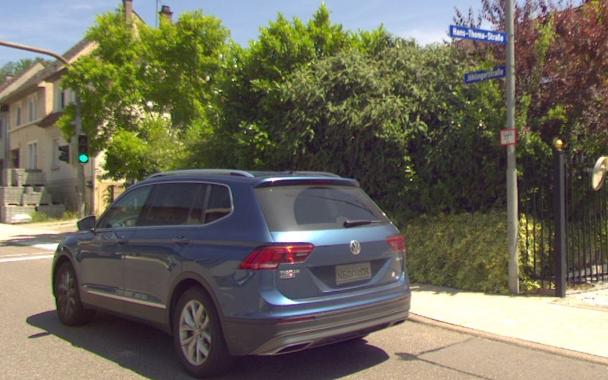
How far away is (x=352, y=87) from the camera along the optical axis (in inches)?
403

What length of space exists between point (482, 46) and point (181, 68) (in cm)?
1216

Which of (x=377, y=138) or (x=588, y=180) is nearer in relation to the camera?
(x=588, y=180)

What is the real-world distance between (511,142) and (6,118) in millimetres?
42077

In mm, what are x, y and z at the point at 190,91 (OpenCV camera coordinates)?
(-3599, -3096, 20073)

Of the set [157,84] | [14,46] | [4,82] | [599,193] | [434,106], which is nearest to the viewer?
[599,193]

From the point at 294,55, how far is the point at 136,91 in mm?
8595

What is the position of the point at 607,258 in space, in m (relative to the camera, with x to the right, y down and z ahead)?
(4.59, 1.02, 8.65)

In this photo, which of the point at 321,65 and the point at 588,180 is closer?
the point at 588,180

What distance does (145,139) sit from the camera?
62.6 feet

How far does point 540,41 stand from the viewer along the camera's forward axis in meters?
7.60

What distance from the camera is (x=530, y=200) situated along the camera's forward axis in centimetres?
802

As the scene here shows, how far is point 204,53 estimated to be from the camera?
19883 millimetres

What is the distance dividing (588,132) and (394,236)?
18.1 ft

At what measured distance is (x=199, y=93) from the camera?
2097 centimetres

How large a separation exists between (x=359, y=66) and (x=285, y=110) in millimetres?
1813

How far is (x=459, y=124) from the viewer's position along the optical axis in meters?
8.35

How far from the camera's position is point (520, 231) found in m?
7.62

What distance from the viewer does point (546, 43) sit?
303 inches

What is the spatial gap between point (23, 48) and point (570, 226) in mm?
15960

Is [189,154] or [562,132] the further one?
[189,154]

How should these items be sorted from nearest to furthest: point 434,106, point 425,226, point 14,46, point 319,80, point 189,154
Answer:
1. point 425,226
2. point 434,106
3. point 319,80
4. point 189,154
5. point 14,46

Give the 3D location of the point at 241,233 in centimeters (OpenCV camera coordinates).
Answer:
(-44, 31, 447)
